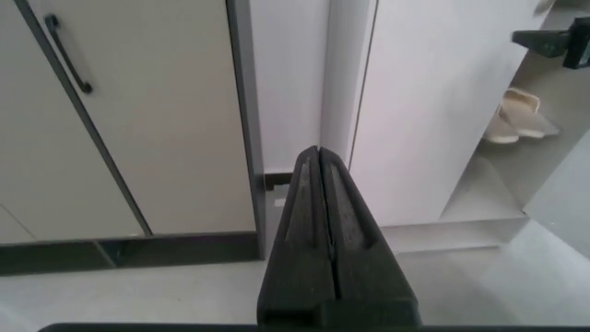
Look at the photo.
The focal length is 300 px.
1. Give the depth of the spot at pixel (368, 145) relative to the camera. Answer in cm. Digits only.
51.1
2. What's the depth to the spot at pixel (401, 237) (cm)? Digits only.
76.6
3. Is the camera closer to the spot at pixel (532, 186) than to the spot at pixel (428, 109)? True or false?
False.
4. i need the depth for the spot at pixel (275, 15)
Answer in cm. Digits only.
58.5
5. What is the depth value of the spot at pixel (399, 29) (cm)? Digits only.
38.5
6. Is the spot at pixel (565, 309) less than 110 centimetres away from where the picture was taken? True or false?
True.
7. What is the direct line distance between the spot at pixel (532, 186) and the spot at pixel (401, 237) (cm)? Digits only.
30.9
